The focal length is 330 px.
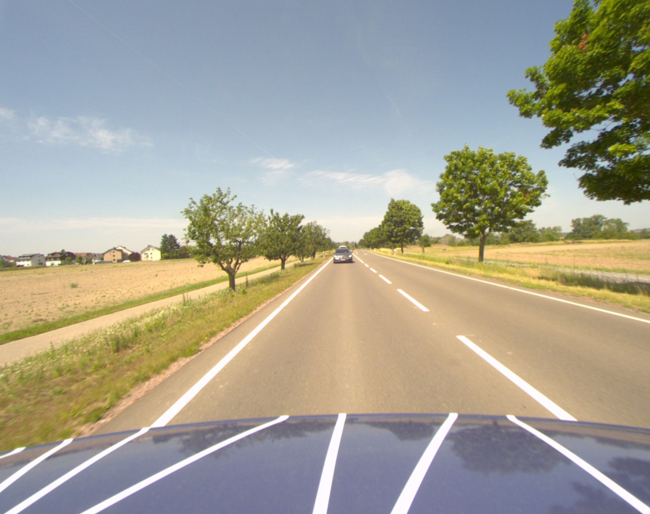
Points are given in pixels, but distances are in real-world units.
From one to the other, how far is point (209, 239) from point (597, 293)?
49.2 feet

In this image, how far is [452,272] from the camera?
18.8 m

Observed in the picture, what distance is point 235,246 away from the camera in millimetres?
18740

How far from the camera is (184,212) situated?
1502 centimetres

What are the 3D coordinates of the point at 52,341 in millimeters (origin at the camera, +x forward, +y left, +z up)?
(11857, 9293, -2894)

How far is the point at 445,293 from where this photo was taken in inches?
416

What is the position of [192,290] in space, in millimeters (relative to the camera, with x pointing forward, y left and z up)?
(24952, 9737, -2435)

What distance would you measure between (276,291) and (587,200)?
38.2ft

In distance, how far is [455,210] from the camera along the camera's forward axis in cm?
2187

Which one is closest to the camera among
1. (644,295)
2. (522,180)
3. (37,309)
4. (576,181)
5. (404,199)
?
(644,295)

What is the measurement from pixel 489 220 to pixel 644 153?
15.8 meters

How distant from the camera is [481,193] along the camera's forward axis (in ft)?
83.0

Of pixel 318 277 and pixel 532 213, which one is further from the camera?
pixel 532 213

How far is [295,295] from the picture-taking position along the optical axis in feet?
38.4

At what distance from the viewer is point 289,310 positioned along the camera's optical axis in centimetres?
884

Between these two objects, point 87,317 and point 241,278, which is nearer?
point 87,317

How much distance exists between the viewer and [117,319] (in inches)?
606

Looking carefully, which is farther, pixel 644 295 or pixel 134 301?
pixel 134 301

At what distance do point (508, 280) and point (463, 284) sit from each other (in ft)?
7.45

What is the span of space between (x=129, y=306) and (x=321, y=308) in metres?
13.8

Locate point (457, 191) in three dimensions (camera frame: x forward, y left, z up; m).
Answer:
(21.85, -9.08, 4.47)

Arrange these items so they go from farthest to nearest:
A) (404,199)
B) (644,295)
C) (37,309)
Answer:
(404,199) > (37,309) > (644,295)

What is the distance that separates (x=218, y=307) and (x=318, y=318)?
15.1ft
